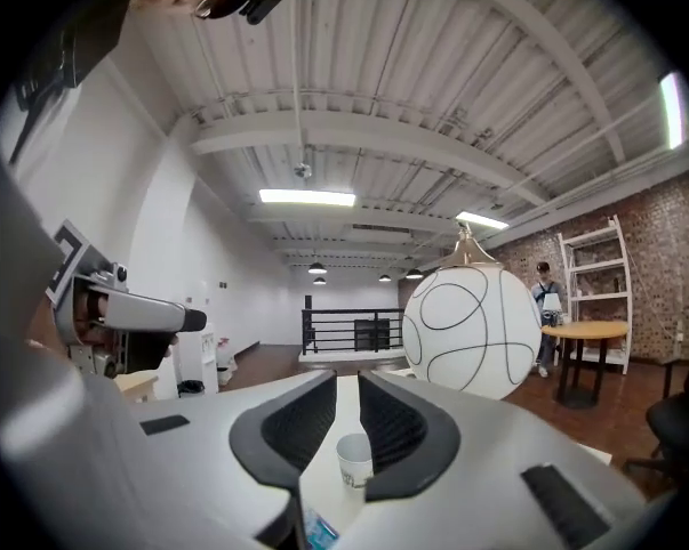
What depth does the camera see the point at <205, 278> at?
about 1.94m

Measure how far the point at <270, 151> and the point at <270, 260> are from each other.
about 3.06m

Guess how far the point at <270, 260> is from the lens.
about 4.47m

